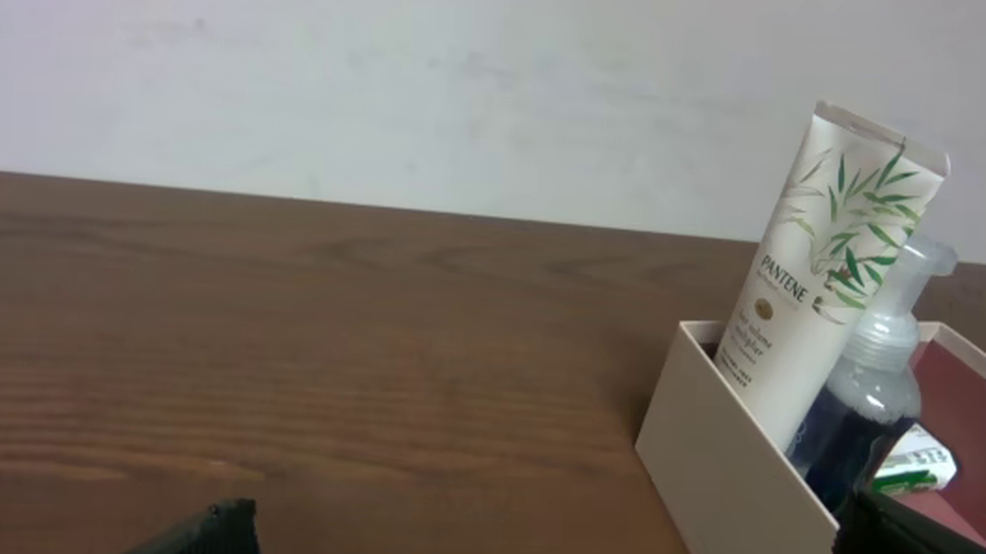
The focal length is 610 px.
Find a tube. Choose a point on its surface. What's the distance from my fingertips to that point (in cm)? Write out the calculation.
Where the fingertips would meet: pixel (530, 525), depth ≈ 9.5 cm
Tube: pixel (865, 176), depth ≈ 22.7 cm
Forward = object depth - fingertip depth = 22.7 - 9.5 = 13.2 cm
Right of the fingertips ≈ 12.5 cm
Down from the fingertips ≈ -8.5 cm
Straight-line distance = √(forward² + right² + down²) = √(13.2² + 12.5² + (-8.5)²) = 20.1 cm
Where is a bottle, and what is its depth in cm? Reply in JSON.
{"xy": [865, 411], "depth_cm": 27.5}
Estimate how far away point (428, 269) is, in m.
0.510
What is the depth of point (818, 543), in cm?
22.0
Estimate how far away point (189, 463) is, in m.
0.301
